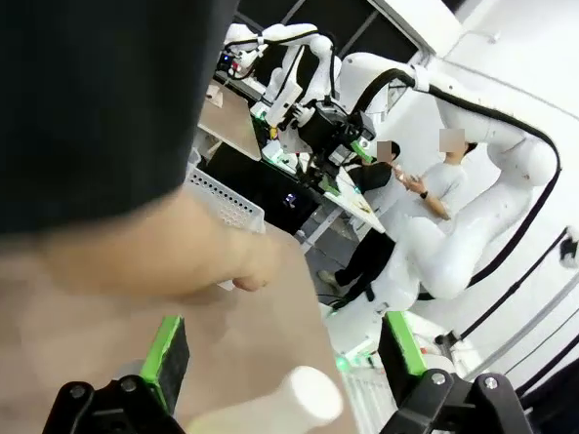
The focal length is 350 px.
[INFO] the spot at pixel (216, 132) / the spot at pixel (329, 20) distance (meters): 3.57
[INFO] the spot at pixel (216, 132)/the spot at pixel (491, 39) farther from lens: spot at pixel (491, 39)
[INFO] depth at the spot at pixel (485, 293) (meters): 2.54
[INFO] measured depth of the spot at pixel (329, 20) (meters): 4.25
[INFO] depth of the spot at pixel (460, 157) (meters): 2.30
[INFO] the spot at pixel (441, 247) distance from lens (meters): 0.72
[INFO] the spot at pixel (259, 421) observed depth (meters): 0.26
